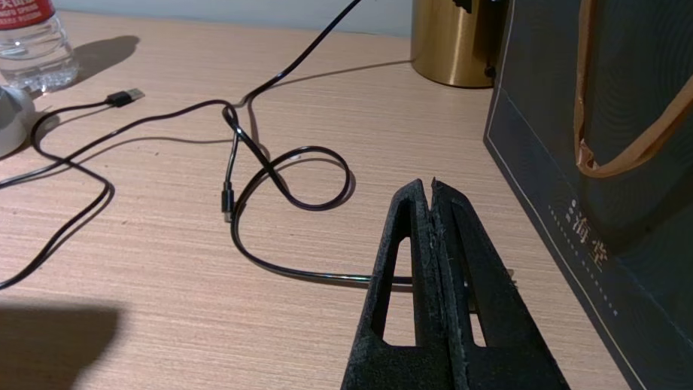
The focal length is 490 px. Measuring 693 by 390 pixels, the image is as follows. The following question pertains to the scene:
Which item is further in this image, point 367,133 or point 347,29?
point 347,29

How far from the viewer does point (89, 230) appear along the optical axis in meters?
0.353

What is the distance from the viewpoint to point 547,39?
29.4 cm

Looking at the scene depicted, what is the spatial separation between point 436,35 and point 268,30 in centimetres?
22.8

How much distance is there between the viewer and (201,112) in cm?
47.1

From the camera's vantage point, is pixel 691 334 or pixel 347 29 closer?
pixel 691 334

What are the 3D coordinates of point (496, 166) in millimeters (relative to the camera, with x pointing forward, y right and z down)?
(399, 124, -24)

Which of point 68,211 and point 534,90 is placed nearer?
point 534,90

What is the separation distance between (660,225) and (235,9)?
1.834 ft

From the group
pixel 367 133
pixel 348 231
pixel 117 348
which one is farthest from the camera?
pixel 367 133

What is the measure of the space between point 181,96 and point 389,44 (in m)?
0.241

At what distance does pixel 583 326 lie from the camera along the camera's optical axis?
11.02 inches

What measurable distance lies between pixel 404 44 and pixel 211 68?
0.720 ft

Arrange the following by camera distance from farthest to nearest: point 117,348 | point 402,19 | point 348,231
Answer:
point 402,19
point 348,231
point 117,348

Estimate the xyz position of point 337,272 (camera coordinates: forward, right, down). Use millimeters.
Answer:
(315, -6, 51)

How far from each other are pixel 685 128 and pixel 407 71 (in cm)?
36.1

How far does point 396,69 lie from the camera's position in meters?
0.532

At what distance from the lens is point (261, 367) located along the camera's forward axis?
26.5 centimetres

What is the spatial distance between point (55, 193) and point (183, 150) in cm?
9.8

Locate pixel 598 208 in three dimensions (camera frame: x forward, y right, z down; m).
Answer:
(0.262, 0.141, 0.007)

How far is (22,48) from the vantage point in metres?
0.470

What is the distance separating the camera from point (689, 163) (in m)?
0.192

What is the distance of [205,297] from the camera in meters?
0.304
